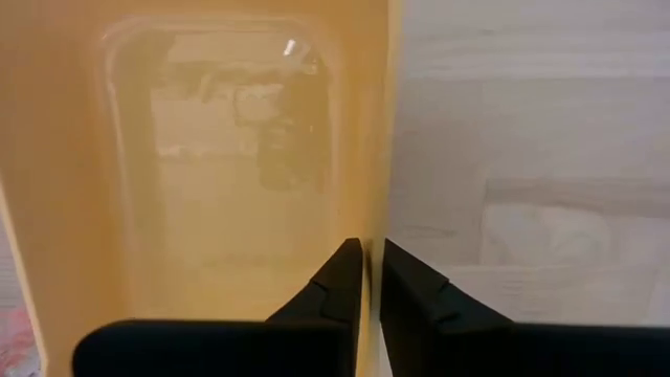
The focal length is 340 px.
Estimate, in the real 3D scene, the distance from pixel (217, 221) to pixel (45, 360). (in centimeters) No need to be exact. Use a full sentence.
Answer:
The actual distance between pixel (217, 221) and pixel (45, 360) is close to 9 cm.
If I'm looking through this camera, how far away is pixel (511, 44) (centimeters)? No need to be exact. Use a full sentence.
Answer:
The camera is separated from pixel (511, 44) by 15 cm.
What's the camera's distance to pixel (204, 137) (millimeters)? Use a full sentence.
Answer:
Measured from the camera, pixel (204, 137) is 162 mm away.
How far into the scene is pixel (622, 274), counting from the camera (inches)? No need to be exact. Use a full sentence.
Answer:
Seen from the camera, pixel (622, 274) lies at a depth of 7 in.
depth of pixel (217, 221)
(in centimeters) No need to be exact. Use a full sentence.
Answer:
Looking through the camera, pixel (217, 221) is about 17 cm away.
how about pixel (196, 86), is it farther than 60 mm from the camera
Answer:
Yes.
